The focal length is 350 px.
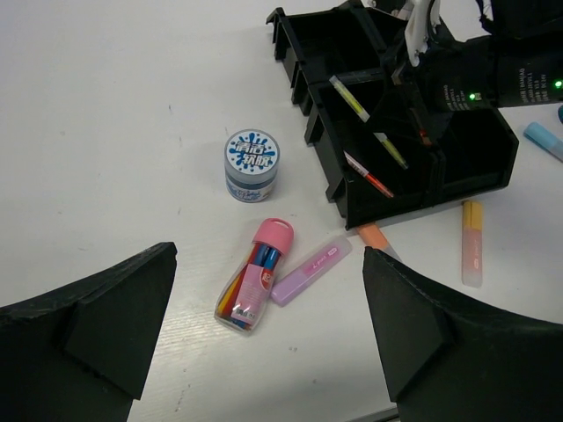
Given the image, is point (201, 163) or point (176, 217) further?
point (201, 163)

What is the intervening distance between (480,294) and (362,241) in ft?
0.528

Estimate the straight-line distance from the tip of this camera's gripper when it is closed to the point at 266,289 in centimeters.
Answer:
23.1

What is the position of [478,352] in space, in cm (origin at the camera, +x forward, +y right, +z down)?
(6.2, 3.5, 2.5)

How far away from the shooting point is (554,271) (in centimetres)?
45.2

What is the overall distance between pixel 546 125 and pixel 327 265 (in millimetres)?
449

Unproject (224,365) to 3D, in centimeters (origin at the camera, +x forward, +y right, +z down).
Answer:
(36.9, -6.1, 16.2)

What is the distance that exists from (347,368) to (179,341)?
0.615 feet

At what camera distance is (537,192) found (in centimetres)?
49.8

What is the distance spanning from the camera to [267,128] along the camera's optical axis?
0.492 meters

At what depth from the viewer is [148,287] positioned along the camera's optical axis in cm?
12.0

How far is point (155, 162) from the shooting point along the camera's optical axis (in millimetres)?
453

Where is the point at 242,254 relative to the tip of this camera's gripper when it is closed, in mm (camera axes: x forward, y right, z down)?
(268, -41, 32)

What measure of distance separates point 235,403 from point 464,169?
0.428m

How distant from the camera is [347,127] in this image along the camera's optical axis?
506 millimetres

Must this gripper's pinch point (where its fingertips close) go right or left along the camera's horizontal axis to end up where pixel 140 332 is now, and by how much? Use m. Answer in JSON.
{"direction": "left", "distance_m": 0.041}

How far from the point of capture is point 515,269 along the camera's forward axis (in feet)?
1.466

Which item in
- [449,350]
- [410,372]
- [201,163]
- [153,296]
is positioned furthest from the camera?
[201,163]

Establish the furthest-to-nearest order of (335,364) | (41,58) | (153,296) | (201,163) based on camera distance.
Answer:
(41,58) > (201,163) > (335,364) > (153,296)

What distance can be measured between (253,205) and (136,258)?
0.323m

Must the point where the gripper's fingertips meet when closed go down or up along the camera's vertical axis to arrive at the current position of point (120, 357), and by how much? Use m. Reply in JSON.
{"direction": "down", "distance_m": 0.025}

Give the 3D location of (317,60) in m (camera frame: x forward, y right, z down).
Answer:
(0.550, 0.057, -0.246)

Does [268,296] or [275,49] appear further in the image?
[275,49]

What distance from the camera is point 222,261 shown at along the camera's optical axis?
0.412 m

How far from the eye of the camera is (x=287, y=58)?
1.665 feet

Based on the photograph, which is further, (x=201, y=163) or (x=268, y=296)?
(x=201, y=163)

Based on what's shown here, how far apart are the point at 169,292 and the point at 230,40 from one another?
0.513m
